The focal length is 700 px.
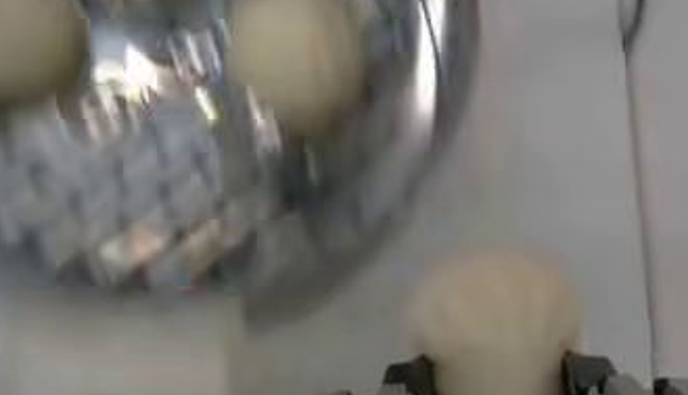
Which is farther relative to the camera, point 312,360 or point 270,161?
point 312,360

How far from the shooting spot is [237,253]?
361 mm

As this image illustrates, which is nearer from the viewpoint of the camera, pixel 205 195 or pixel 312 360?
pixel 205 195

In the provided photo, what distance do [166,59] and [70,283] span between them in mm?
126

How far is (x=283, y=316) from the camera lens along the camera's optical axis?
1.723ft

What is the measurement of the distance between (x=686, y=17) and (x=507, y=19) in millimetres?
174

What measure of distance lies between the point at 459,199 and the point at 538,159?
77 millimetres

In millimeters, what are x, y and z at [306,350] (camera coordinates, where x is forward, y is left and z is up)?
(525, 26, -113)

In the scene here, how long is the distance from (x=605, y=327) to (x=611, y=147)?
0.15 m

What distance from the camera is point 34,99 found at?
0.38 meters

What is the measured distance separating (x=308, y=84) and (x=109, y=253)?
0.13 m

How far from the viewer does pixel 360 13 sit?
39.1cm

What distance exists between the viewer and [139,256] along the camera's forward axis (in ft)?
1.18

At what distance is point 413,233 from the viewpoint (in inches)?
20.90

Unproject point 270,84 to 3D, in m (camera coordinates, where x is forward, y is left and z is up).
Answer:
(0.368, 0.036, 0.058)

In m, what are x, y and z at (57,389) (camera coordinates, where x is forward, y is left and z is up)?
(0.498, 0.187, -0.129)

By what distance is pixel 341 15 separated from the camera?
1.225ft

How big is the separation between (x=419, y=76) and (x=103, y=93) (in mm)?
164

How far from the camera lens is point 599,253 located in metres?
0.54

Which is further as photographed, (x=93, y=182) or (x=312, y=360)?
(x=312, y=360)

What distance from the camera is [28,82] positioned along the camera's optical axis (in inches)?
14.48
